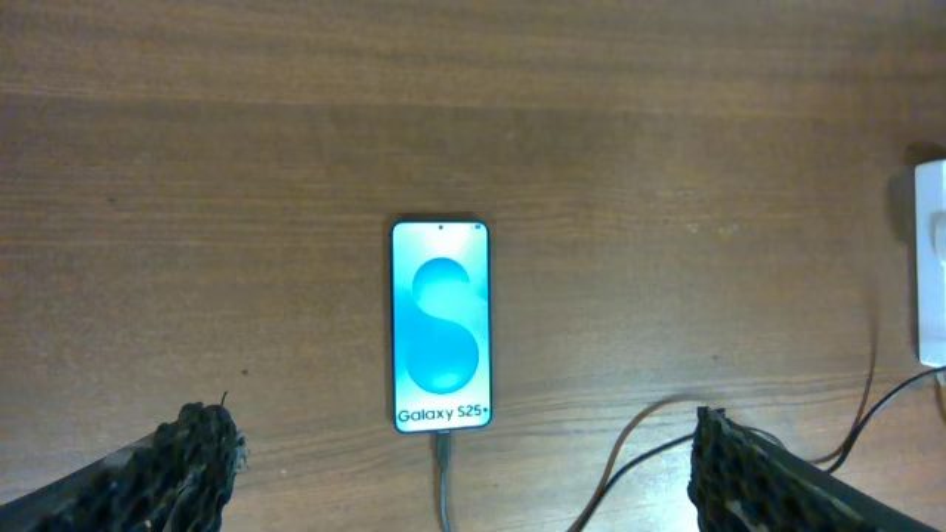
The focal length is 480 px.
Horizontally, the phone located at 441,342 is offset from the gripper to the left.
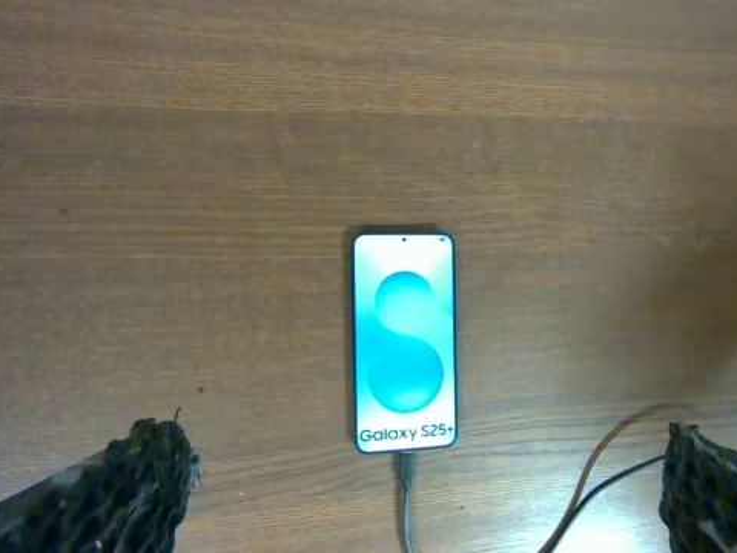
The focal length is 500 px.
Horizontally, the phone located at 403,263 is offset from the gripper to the left.
